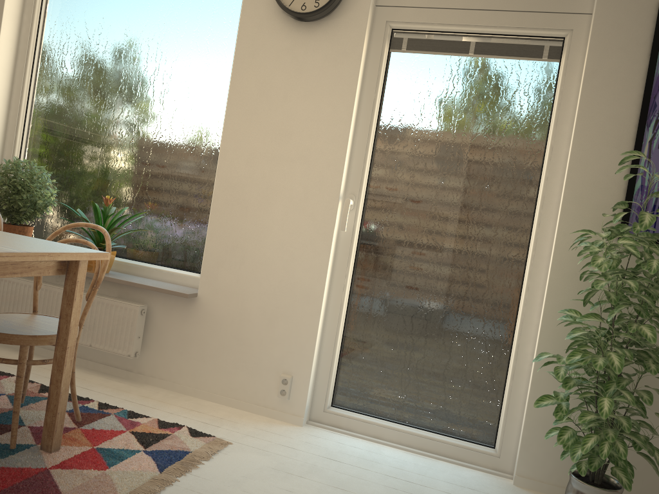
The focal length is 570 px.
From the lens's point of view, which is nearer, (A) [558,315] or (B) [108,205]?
(A) [558,315]

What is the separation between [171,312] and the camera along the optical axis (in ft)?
9.80

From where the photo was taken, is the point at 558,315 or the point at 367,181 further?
the point at 367,181

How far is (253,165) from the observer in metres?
2.86

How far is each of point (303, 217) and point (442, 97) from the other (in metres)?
0.87

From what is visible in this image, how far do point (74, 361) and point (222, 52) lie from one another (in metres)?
1.78

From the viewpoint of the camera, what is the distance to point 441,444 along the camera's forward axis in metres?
2.65

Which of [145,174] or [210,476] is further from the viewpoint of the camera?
[145,174]

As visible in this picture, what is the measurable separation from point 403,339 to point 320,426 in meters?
0.59

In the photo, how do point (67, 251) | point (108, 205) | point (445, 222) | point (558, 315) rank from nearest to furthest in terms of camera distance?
point (67, 251), point (558, 315), point (445, 222), point (108, 205)

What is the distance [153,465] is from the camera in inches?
82.4

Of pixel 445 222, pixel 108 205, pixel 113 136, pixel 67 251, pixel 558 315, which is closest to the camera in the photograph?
pixel 67 251

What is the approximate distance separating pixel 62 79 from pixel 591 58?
2.91 m

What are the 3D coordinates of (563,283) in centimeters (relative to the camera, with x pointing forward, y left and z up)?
(243, -99, -18)

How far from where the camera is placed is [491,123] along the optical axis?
2.64 metres

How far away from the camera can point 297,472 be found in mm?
2249

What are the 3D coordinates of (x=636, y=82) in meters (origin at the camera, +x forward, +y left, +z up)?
(2.36, -1.27, 0.66)

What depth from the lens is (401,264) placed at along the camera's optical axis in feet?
9.03

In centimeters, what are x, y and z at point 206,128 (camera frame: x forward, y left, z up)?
(315, 68, 63)

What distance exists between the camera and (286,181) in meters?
2.81

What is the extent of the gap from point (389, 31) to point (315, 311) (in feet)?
4.62

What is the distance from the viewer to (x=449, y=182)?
106 inches

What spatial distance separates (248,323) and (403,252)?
0.85 m
